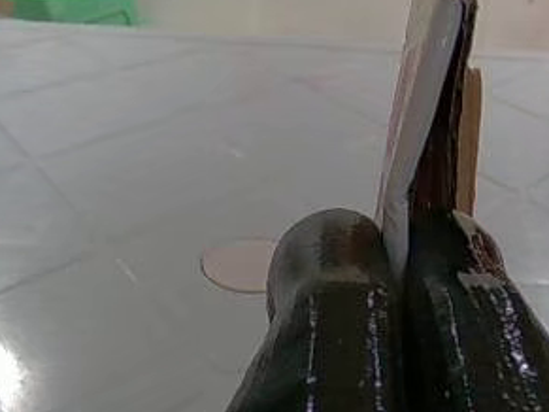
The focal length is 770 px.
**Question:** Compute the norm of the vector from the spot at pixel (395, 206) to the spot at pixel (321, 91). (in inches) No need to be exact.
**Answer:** About 20in

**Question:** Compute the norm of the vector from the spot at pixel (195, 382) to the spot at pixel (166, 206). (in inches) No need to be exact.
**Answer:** About 6in

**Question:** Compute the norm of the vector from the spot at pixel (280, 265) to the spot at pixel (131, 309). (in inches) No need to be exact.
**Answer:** About 10in

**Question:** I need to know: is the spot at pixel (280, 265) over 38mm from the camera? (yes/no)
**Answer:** Yes

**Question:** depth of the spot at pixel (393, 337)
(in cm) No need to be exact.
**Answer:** About 7cm

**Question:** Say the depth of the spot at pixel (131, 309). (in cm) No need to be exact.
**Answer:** About 34cm

